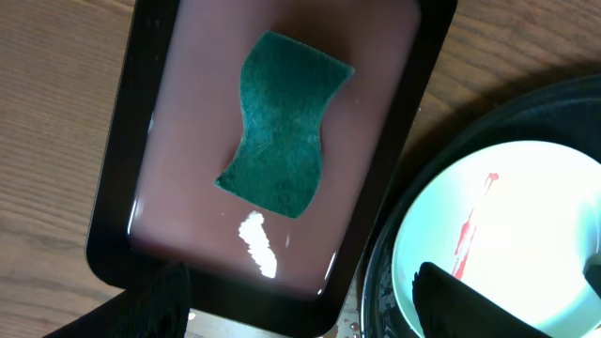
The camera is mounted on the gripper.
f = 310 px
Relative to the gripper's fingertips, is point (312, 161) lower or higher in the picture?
higher
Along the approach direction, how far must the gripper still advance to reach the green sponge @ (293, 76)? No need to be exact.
~14cm
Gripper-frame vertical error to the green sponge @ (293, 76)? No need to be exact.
4cm up
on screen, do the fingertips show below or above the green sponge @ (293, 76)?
below
